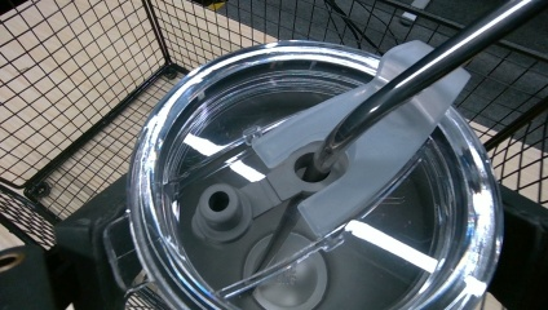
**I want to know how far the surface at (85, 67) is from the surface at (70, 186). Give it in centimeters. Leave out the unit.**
16.1

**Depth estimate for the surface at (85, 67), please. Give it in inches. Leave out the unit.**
13.5

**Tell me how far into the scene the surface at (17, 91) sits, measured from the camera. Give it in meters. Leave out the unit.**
0.320

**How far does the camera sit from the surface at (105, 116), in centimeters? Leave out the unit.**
30.5

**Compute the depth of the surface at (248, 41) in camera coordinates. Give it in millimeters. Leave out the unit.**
376

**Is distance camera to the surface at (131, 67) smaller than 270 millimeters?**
No

